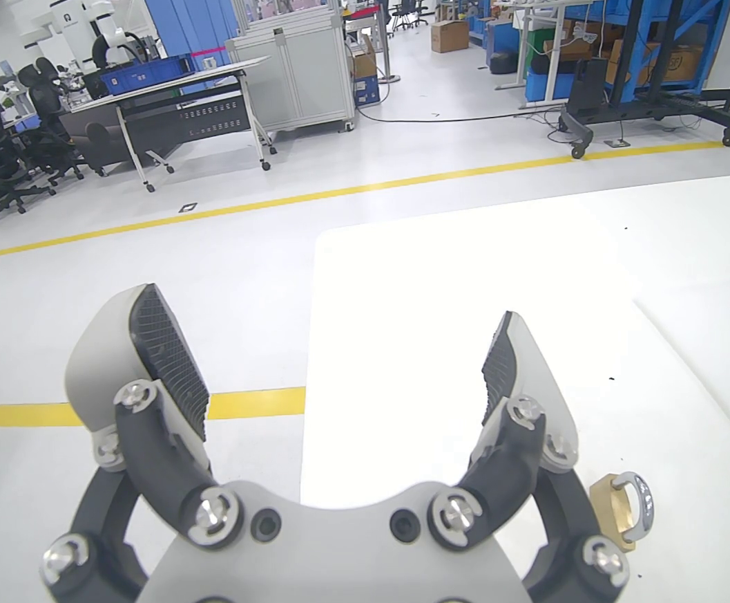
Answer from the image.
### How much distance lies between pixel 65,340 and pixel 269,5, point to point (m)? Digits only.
3.04

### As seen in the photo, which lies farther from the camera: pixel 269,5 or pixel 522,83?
pixel 522,83

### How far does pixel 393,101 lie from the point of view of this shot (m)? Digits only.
3.45

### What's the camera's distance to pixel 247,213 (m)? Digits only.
2.25

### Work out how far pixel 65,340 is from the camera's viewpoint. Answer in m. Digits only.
1.58

